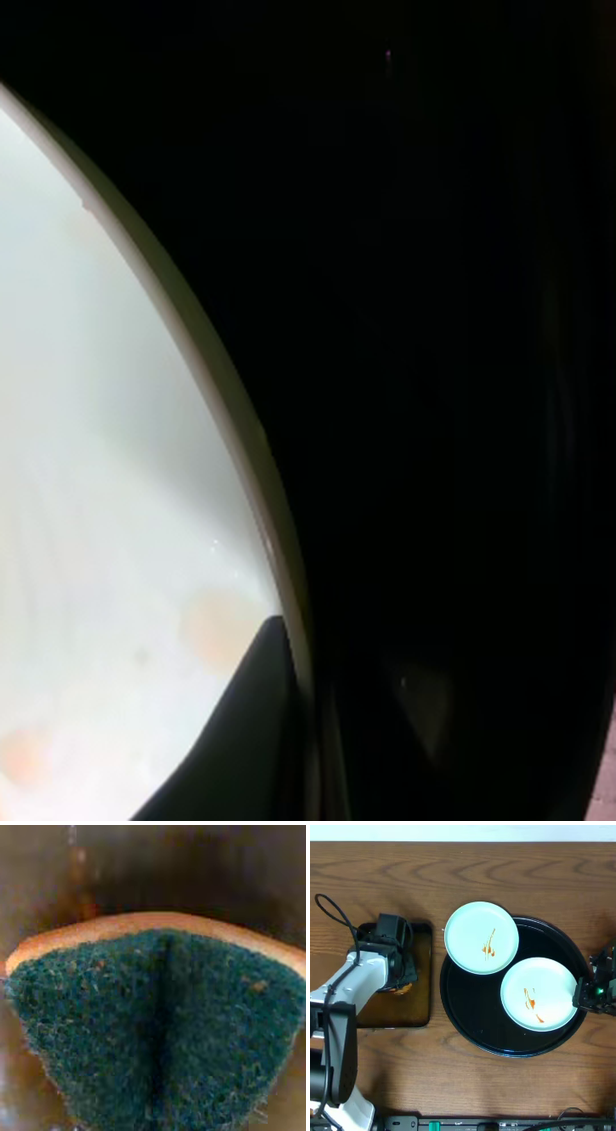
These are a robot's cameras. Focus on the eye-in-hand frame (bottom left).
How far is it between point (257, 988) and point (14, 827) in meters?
0.058

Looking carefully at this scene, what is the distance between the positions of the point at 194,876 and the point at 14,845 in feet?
0.124

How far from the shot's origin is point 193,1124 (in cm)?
6.5

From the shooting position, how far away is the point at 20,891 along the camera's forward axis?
0.083 m

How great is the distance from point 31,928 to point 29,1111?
0.044 metres

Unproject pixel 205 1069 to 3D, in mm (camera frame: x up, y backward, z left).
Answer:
(-16, -66, -9)

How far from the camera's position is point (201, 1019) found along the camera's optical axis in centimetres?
6.7

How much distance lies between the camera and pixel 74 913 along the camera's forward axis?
0.083 metres

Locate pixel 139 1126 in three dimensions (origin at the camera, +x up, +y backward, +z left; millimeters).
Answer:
(-26, -67, 2)

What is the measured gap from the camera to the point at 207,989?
0.217 ft

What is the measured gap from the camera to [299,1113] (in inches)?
3.69

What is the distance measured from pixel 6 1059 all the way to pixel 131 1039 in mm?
38

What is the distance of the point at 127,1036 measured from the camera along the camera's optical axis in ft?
0.221

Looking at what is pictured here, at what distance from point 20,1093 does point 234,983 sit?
0.191 feet

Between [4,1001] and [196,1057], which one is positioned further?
[4,1001]

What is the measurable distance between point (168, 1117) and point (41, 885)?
0.053m

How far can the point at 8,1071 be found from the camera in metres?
0.090

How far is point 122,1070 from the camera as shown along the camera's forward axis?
67mm

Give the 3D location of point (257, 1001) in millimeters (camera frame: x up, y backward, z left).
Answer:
(-4, -66, -18)
